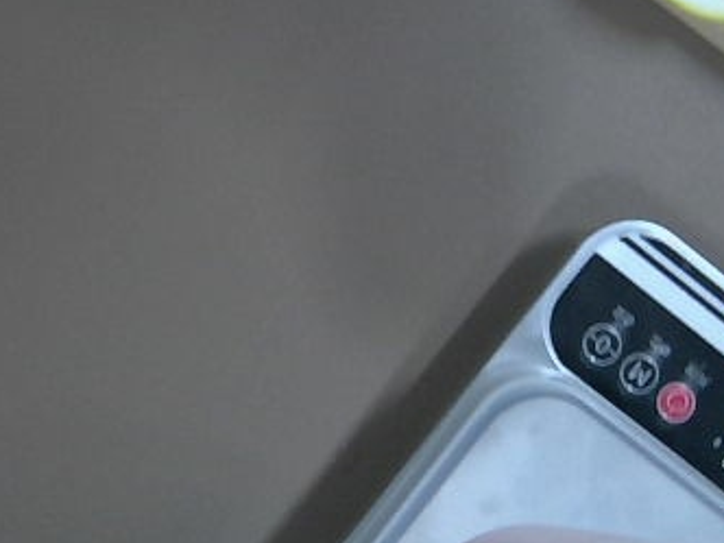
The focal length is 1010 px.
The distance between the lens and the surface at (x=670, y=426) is 309 mm.
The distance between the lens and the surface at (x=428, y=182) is 316 mm.
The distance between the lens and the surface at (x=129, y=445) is 314 mm.
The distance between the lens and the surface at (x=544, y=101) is 317 mm.
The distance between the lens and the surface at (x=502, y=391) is 288 mm.
